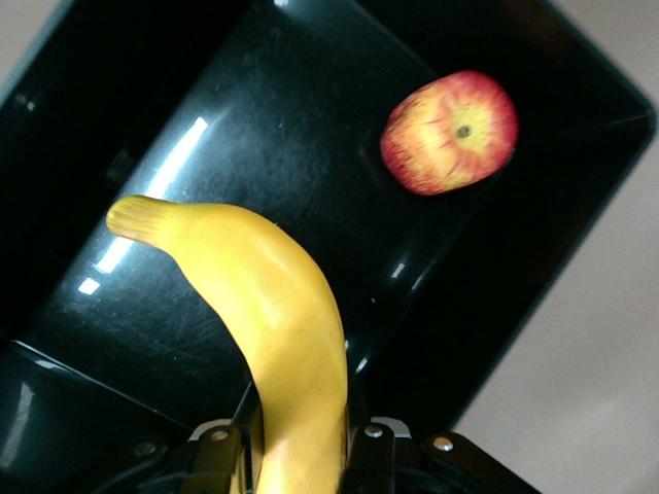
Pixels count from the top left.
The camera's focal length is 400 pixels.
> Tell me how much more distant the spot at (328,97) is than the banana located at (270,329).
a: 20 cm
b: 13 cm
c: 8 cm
b
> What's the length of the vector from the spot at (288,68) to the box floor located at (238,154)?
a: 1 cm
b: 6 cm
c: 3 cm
b
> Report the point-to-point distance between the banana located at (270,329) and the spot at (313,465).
5 cm.
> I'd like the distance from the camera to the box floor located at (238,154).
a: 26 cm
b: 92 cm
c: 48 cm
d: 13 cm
a
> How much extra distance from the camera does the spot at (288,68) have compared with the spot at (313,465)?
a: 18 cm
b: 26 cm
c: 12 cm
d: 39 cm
c
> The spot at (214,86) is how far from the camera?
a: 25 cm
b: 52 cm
a
